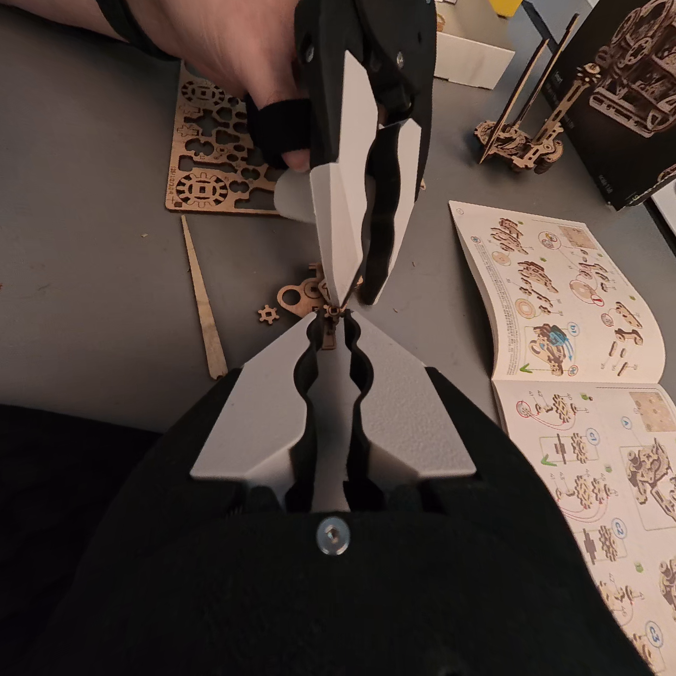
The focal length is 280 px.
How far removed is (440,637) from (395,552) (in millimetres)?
11

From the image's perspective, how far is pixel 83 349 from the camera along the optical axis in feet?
0.448

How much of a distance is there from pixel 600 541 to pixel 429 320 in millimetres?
152

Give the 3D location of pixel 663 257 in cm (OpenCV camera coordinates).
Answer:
(31.1, -7.7, 27.1)

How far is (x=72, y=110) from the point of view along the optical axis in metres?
0.186

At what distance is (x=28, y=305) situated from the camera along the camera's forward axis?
5.44 inches

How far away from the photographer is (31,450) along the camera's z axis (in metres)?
0.103

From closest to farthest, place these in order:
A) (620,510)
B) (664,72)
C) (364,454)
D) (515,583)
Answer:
1. (515,583)
2. (364,454)
3. (620,510)
4. (664,72)

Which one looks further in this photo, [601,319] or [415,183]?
[601,319]

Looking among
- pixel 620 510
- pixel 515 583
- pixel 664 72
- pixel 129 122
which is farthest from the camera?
pixel 664 72

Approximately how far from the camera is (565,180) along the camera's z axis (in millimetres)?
284

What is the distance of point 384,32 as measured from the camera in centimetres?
11.9

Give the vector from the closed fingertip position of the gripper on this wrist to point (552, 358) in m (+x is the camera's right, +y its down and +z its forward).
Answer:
(0.141, 0.026, 0.032)

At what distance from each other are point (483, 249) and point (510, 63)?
1.088ft

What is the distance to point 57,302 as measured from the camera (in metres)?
0.142

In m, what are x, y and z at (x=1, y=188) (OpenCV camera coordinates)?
(-0.186, -0.083, 0.157)

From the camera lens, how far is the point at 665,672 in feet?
0.454

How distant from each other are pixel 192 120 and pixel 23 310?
16.5 centimetres

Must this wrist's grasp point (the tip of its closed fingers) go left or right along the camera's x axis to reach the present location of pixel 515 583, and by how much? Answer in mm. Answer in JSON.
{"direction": "right", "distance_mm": 30}

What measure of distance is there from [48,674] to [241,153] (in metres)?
0.239

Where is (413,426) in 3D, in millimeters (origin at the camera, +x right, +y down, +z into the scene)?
(20, 24, 75)

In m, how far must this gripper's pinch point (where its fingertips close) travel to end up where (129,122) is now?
0.198

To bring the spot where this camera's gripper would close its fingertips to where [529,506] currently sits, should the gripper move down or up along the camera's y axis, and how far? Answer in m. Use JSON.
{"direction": "down", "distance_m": 0.047}

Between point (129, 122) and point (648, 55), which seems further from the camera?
point (648, 55)

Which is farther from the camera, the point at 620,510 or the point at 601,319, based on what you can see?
the point at 601,319

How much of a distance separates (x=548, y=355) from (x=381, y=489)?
16.9cm

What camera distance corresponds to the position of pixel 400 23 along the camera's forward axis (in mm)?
127
